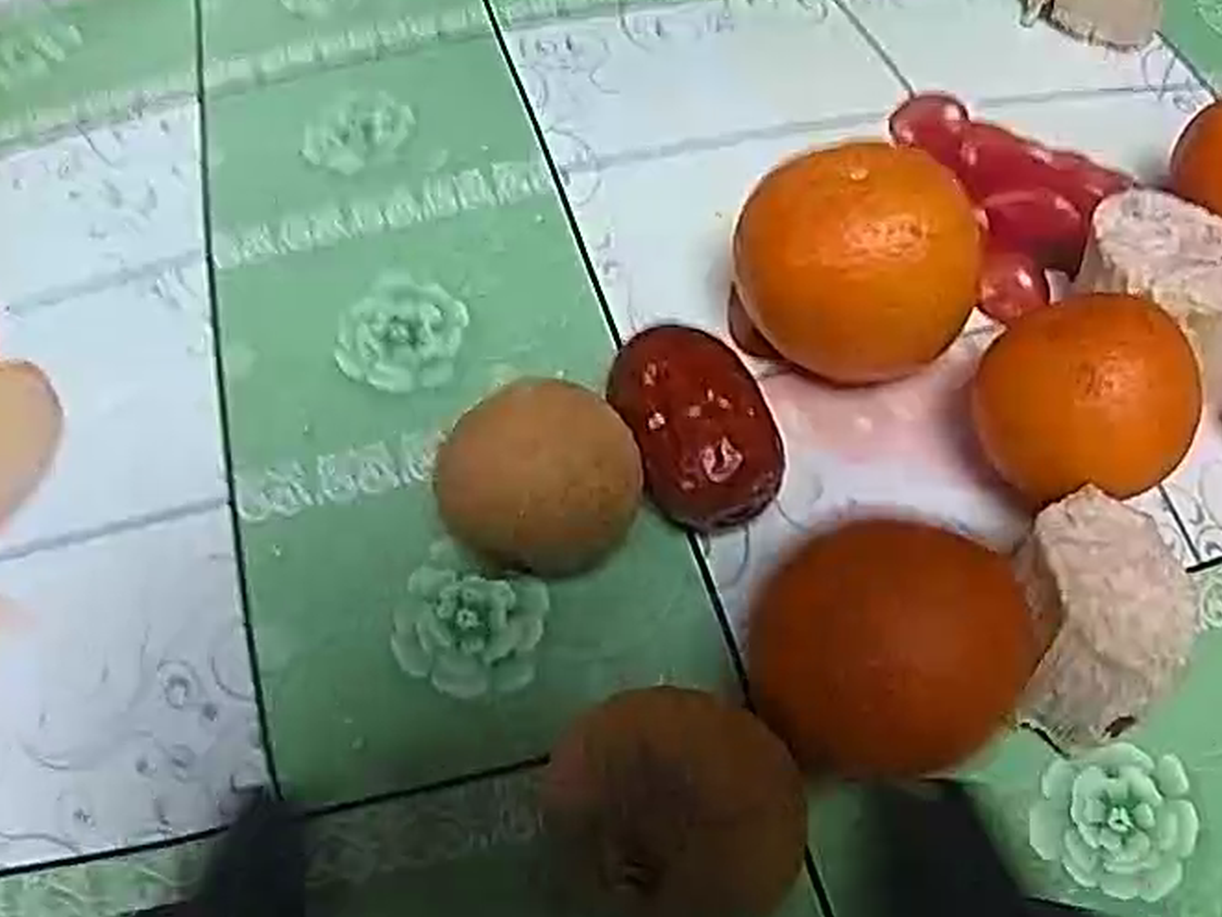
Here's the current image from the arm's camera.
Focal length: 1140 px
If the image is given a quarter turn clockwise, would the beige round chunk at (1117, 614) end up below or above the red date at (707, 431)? below
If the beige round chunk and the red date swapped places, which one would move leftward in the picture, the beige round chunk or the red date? the beige round chunk
